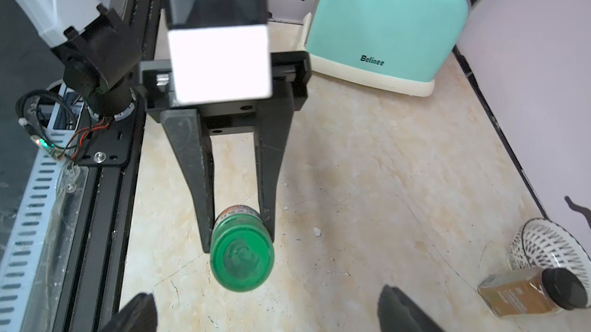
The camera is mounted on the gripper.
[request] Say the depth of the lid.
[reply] 14.3 centimetres.
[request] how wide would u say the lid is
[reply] 3.2 centimetres.
